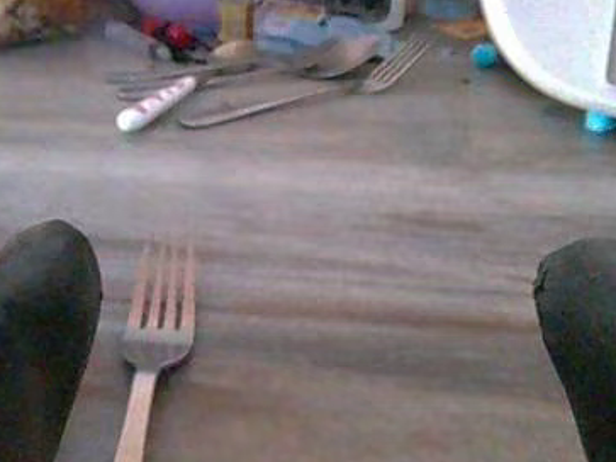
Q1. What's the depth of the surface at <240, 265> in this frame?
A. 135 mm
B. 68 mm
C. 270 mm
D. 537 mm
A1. C.

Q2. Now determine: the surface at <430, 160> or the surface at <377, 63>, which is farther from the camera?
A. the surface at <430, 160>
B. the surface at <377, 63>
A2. B.

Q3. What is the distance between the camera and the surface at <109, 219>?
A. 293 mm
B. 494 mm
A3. A.

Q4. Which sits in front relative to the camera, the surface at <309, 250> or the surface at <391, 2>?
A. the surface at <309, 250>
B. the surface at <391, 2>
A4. A.

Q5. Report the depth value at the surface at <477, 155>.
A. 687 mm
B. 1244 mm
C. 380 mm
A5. C.

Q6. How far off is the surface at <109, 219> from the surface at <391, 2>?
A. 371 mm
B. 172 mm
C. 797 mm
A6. A.

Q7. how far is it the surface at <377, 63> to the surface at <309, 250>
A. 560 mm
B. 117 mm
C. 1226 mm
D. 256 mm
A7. D.

